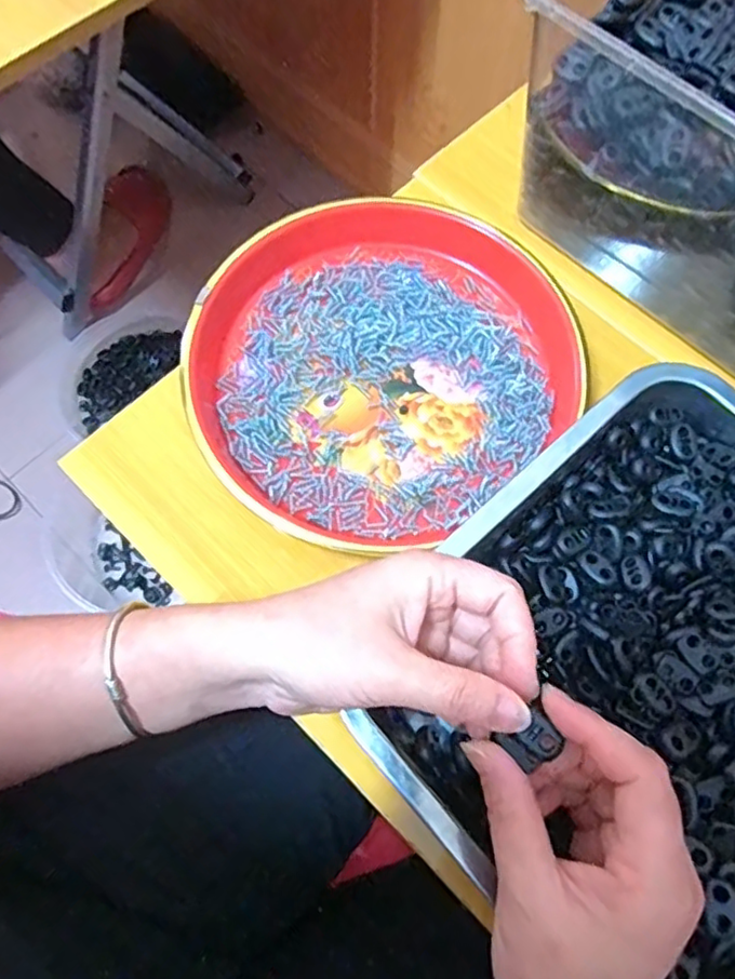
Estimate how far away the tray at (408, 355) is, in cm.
38.6
